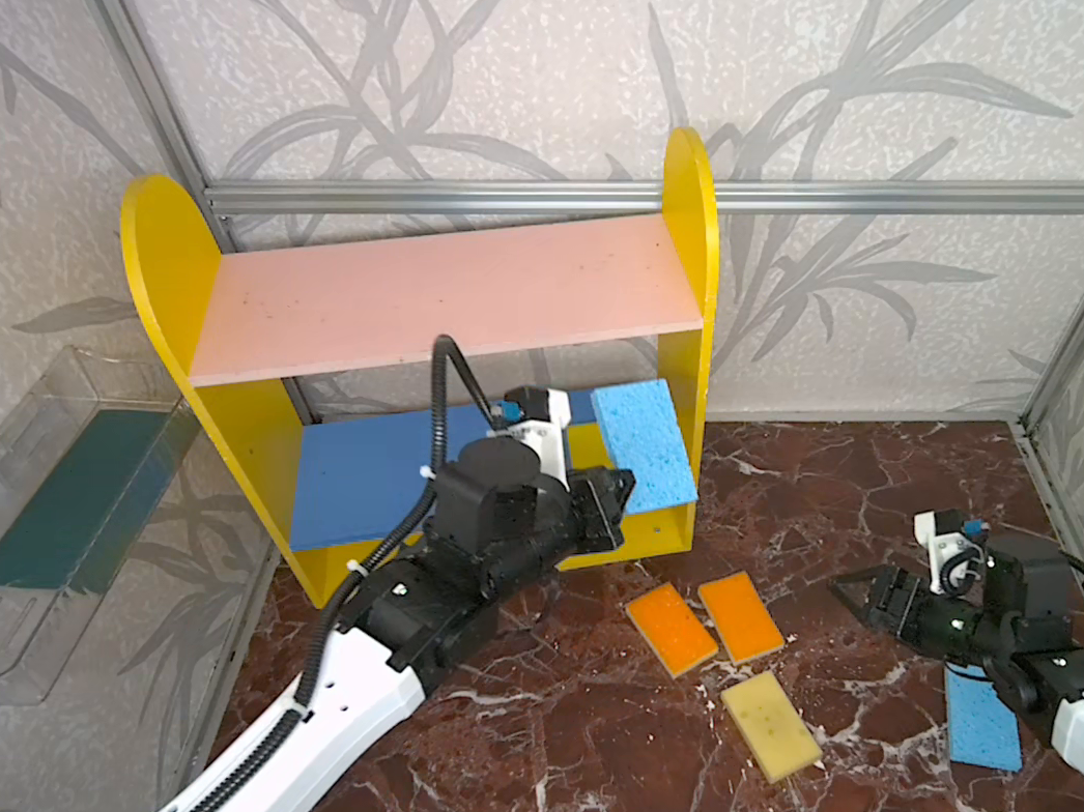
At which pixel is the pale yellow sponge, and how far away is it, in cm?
(762, 717), 90.2 cm
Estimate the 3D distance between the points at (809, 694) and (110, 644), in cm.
79.9
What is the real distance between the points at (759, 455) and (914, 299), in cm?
32.1
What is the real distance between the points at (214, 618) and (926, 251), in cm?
109.3
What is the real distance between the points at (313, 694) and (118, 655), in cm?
54.7
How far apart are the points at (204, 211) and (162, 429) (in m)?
0.383
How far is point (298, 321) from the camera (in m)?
0.763
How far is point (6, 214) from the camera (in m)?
0.690
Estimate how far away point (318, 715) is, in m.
0.454
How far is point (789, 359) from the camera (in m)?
1.200
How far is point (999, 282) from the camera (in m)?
1.096
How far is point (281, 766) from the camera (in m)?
0.436
